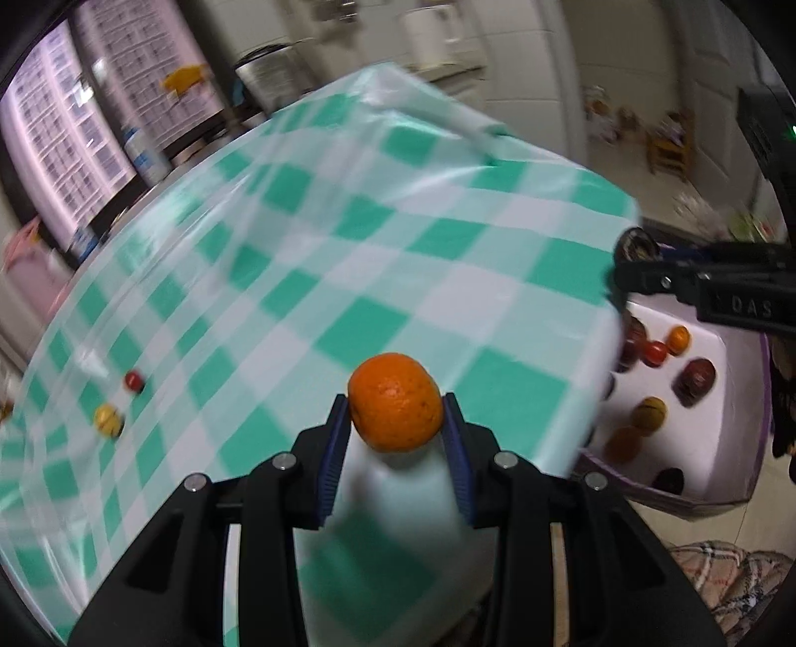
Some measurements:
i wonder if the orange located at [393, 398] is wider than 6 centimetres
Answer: no
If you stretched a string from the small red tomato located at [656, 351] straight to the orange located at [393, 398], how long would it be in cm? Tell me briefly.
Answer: Roughly 40.7 centimetres in a straight line.
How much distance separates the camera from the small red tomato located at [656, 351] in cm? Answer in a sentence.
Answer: I'd estimate 30.4 centimetres.
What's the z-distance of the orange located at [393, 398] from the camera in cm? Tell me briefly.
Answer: Looks like 10.2 centimetres.
